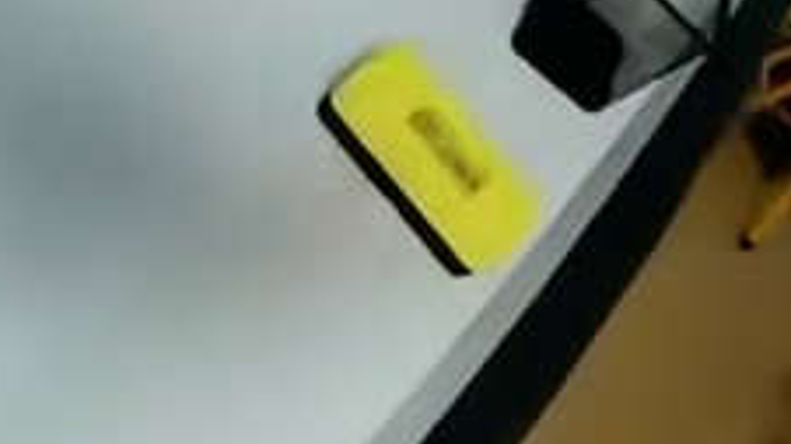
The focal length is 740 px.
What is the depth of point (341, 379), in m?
0.31
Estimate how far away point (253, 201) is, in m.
0.31
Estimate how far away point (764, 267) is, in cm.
182.3
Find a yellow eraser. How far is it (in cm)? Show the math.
Position in the image: (407, 127)
Edges: (354, 68), (513, 254)
Apparent span = √((513 − 354)² + (254 − 68)²) = 245 px
Actual span ≈ 11.3 cm
Depth = focal length × actual span ÷ apparent span = 740 × 11.3 ÷ 245 = 34.1 cm
